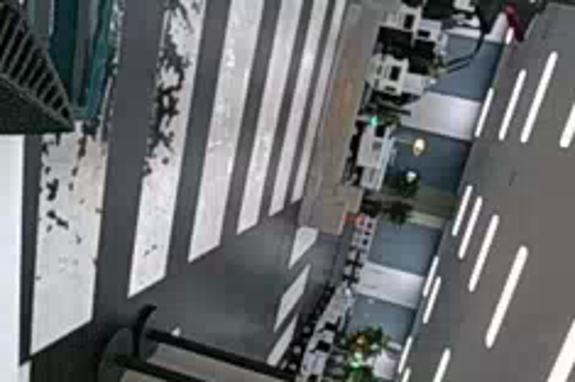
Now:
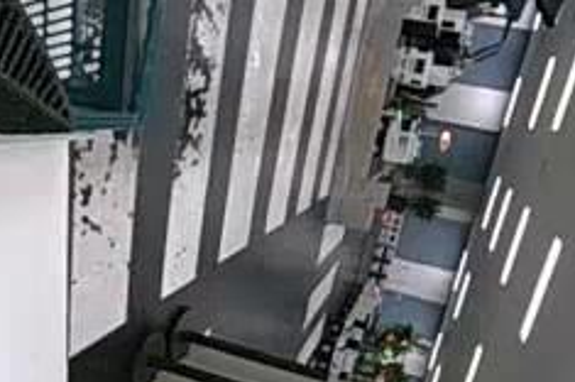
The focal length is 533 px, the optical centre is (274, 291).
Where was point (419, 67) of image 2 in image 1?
[394, 74]
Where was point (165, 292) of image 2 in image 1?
[132, 290]
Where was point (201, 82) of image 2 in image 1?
[174, 79]
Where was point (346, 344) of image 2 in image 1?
[316, 346]
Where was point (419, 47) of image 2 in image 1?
[394, 55]
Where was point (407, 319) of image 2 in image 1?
[378, 322]
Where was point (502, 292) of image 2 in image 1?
[471, 298]
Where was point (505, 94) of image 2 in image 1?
[477, 104]
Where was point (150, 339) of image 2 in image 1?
[117, 336]
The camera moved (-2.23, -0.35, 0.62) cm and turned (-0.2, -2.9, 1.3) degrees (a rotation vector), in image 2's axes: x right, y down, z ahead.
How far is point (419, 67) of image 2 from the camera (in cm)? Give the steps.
Same point in image 1: (394, 74)
Lens distortion: small
With the camera's turn undone = (394, 74) rotated by (0.2, 2.9, -1.3) degrees = (418, 66)
Shift in x = 418 − 419 = -1 px, too small to triangulate
Depth ≈ 826.9 cm
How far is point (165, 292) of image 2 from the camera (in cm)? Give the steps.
Same point in image 1: (132, 290)
Lens distortion: small
With the camera's turn undone = (132, 290) rotated by (0.2, 2.9, -1.3) degrees = (161, 291)
Shift in x = 161 − 165 = -4 px, too small to triangulate
Depth ≈ 273.9 cm
